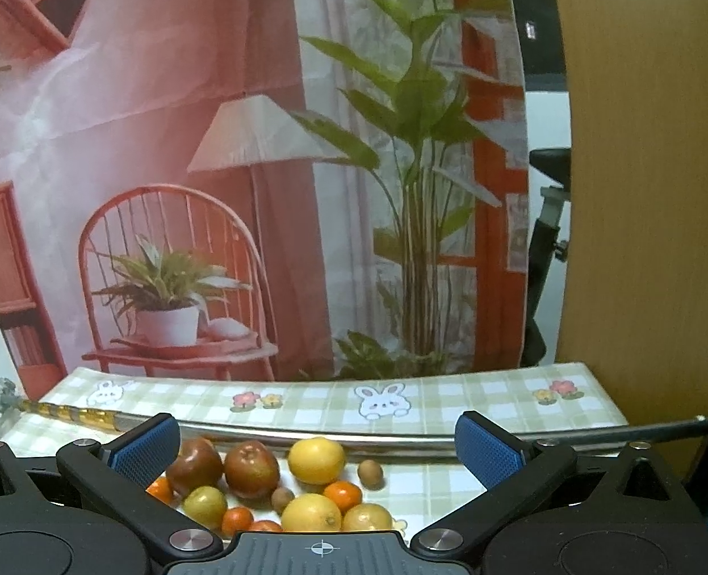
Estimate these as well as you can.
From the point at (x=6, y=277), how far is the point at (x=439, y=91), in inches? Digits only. 39.3
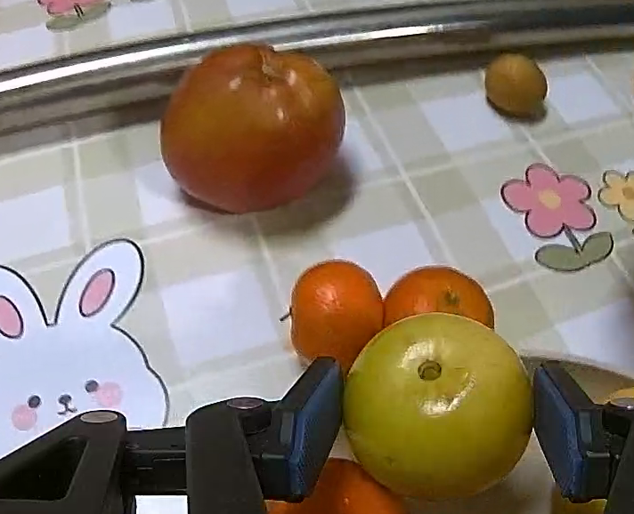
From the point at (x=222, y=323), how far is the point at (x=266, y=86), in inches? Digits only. 3.2
